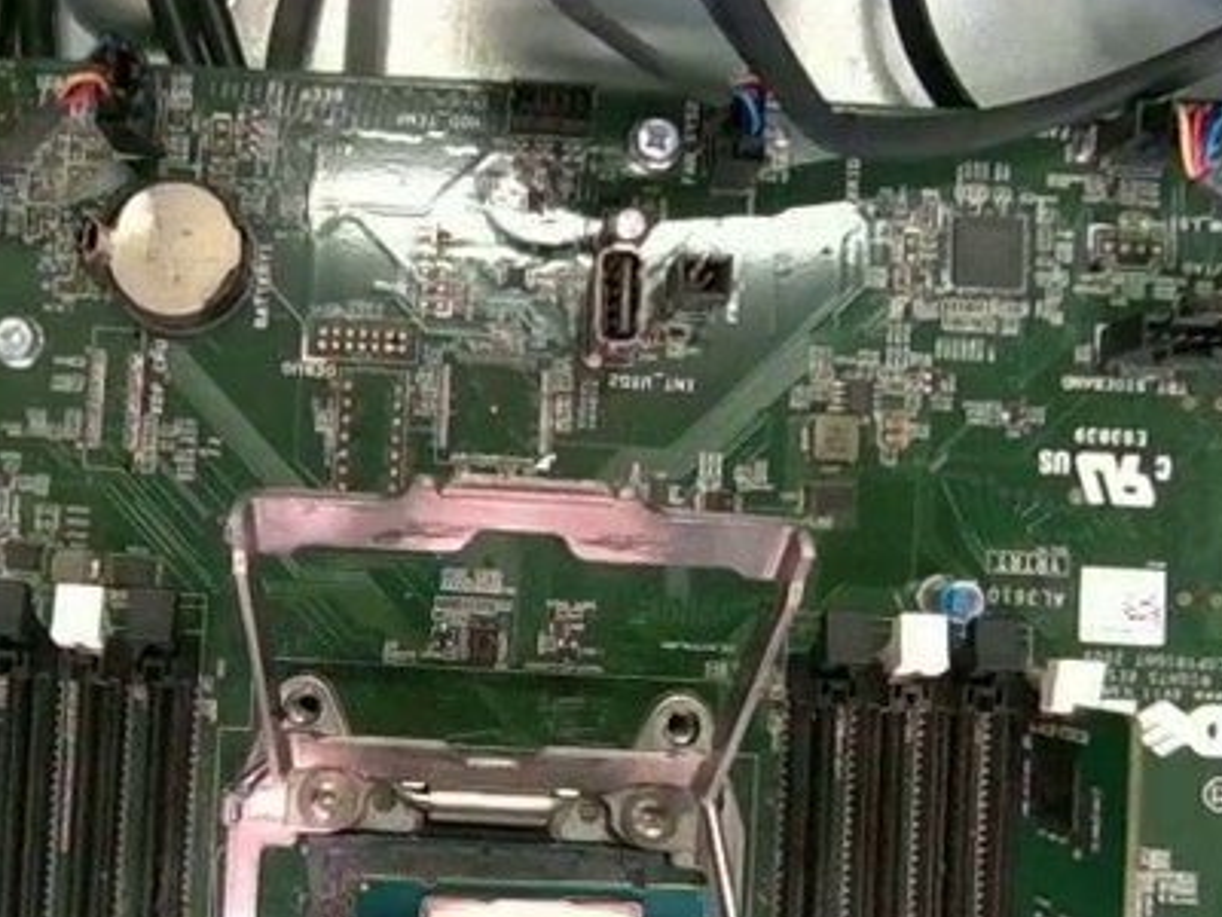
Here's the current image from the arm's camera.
Against the small square chip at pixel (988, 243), is the motherboard at pixel (893, 570) down or up in the picture?
[A] down
[B] up

[A]

Is the small square chip too wide for the fingers, given they open to 0.027 m?
[A] No
[B] Yes

[A]

